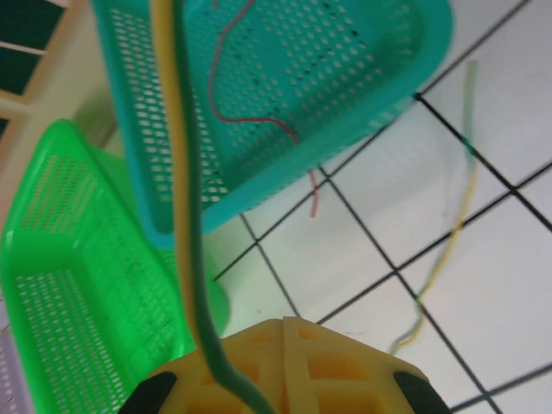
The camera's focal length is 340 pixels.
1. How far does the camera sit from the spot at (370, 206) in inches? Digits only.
11.3
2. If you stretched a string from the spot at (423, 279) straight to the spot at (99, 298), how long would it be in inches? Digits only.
17.7
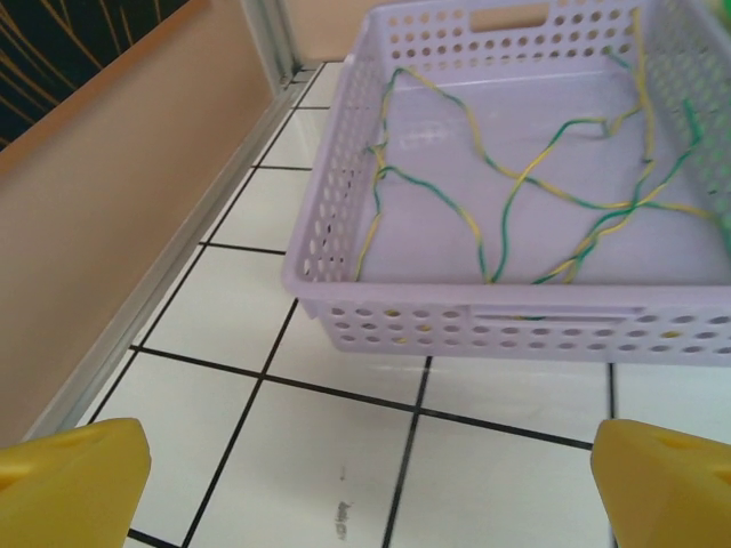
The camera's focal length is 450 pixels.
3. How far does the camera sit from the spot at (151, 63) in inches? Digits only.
15.9
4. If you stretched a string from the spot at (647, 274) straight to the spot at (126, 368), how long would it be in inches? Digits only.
13.6
